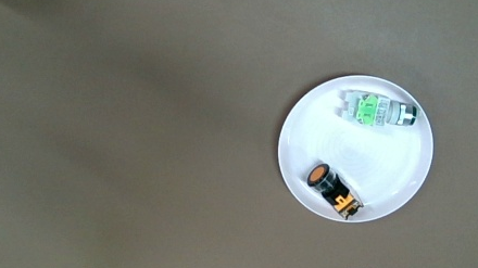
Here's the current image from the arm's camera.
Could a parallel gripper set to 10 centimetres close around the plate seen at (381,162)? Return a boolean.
false
